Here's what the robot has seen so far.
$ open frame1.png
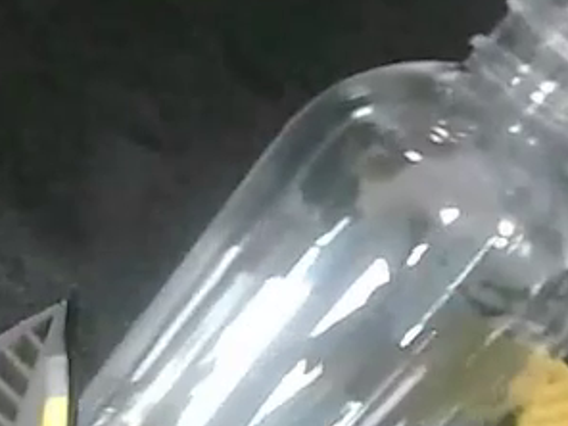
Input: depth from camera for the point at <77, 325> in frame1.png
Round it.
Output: 14 centimeters
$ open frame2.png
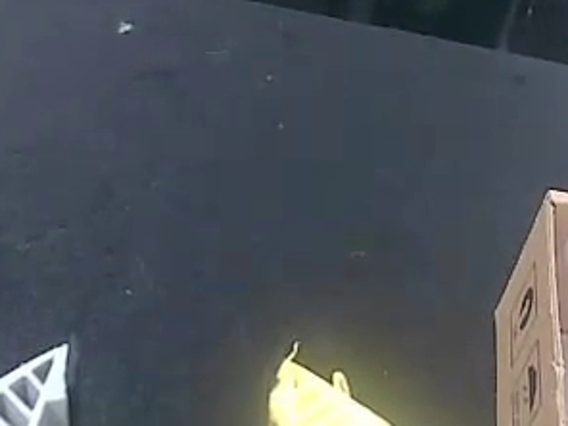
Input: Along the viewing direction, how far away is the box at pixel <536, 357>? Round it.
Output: 25 centimeters
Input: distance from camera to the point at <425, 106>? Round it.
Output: 41 centimeters
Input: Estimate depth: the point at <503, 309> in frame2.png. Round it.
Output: 30 centimeters
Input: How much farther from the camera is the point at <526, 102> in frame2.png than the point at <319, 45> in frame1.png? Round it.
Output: 30 centimeters
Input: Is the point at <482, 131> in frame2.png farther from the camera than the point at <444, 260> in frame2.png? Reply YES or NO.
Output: YES
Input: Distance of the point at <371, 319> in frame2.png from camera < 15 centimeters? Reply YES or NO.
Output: NO
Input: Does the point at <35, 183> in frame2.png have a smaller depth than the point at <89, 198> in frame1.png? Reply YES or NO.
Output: NO
